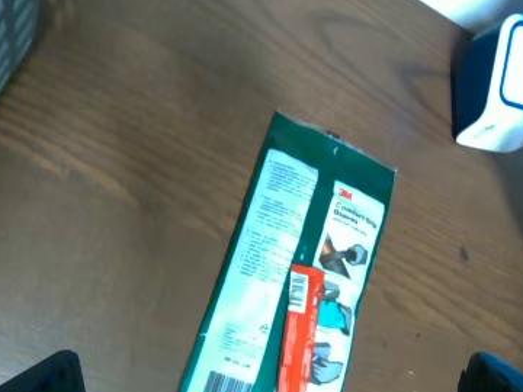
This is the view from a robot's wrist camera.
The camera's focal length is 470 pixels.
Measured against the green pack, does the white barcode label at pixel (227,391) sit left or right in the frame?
Left.

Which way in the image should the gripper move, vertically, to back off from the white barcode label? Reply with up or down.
Up.

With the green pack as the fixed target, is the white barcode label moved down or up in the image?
Up.

